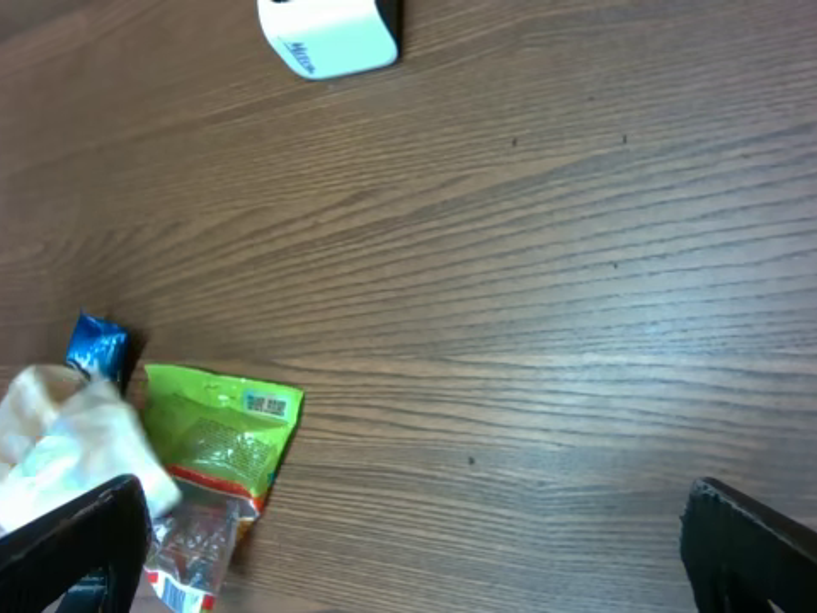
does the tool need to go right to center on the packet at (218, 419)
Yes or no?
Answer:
no
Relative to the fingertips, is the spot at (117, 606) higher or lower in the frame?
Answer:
In the frame, the spot at (117, 606) appears lower than the fingertips.
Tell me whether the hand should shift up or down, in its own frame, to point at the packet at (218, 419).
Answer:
The gripper should go down.
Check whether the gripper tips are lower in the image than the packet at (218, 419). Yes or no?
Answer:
Yes.
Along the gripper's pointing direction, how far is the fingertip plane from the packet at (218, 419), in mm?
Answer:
257 millimeters ahead.
